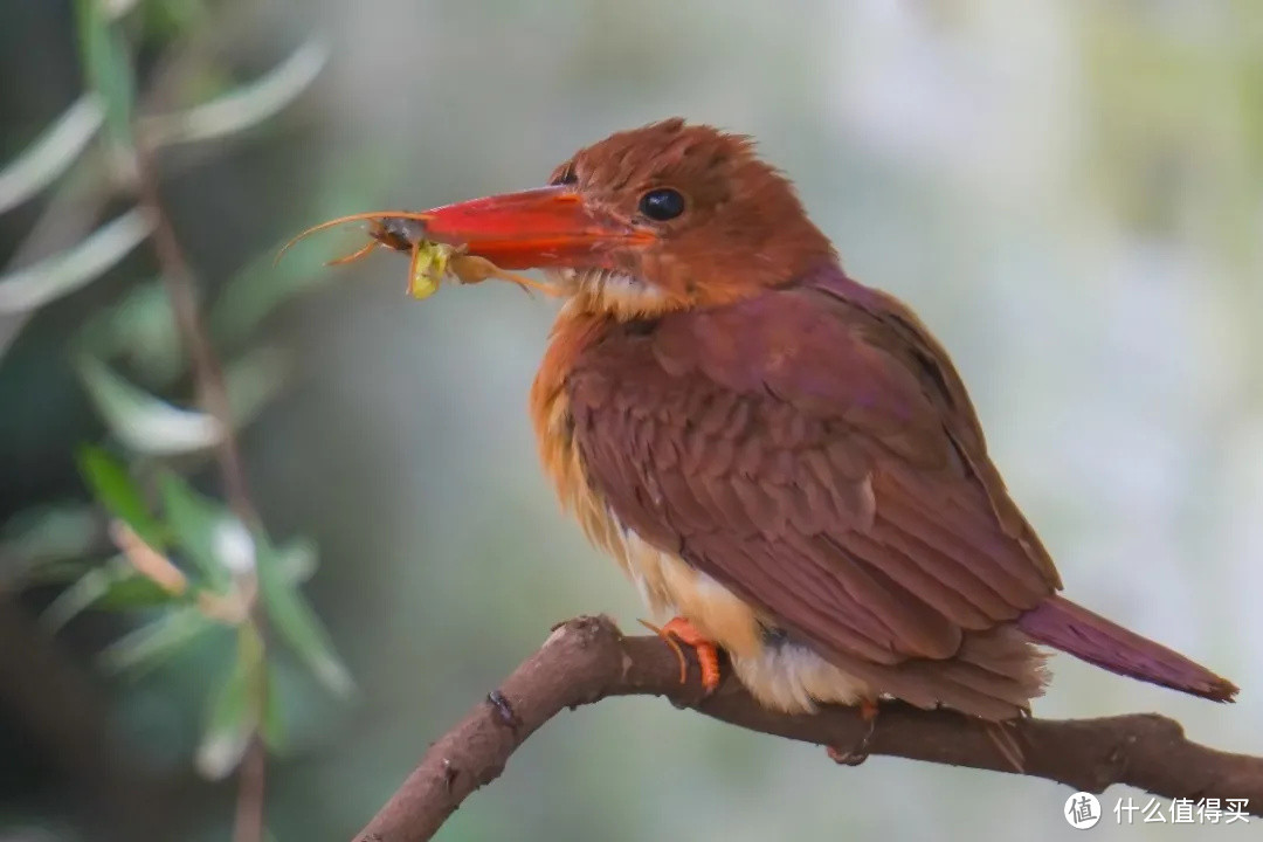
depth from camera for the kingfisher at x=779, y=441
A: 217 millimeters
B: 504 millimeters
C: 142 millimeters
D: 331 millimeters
B: 504 millimeters
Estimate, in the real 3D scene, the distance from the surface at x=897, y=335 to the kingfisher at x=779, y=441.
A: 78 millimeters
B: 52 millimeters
B: 52 millimeters
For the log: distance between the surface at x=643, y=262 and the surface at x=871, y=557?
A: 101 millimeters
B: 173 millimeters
A: 101 millimeters
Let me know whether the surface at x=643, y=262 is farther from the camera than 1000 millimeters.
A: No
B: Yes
A: No
